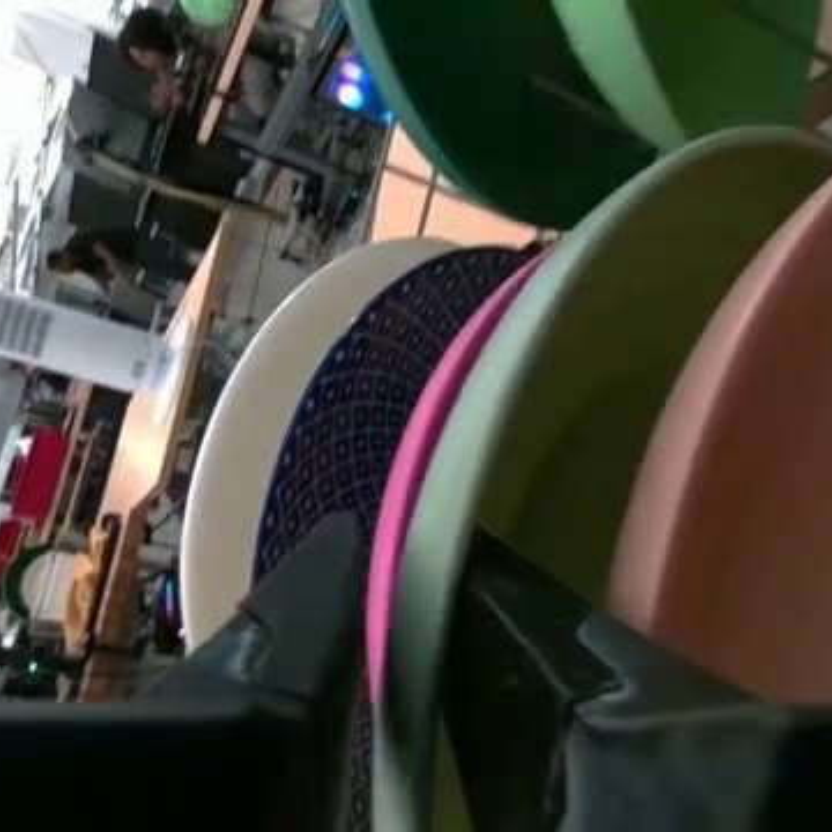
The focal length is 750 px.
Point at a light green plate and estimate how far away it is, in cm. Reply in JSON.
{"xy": [694, 65], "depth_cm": 24.2}
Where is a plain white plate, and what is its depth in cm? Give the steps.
Location: (290, 347)
Edge pixels: (180, 578), (384, 242)
Size in the image = √((384 - 180)² + (578 - 242)²) = 393 px
Physical size ≈ 13.6 cm
Depth = focal length · physical size / size in the image = 750 · 13.6 / 393 = 26.0 cm
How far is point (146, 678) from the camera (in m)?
1.841
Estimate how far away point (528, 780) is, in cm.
7.3
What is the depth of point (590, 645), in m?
0.065
